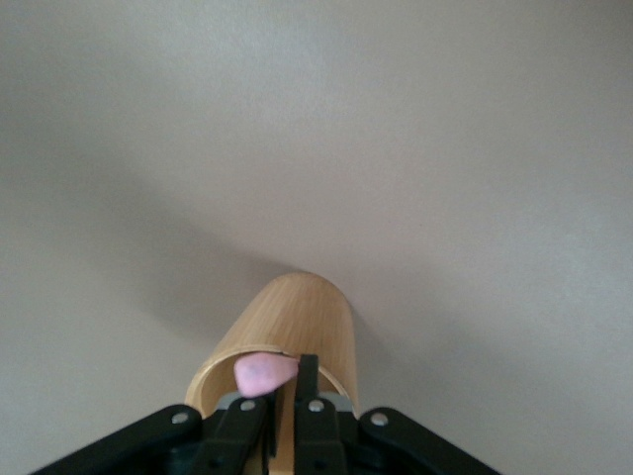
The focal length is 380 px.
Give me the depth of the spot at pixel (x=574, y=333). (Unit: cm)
29
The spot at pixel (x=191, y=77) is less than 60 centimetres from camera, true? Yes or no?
Yes.
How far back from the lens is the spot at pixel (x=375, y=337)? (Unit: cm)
30
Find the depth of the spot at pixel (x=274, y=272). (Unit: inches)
12
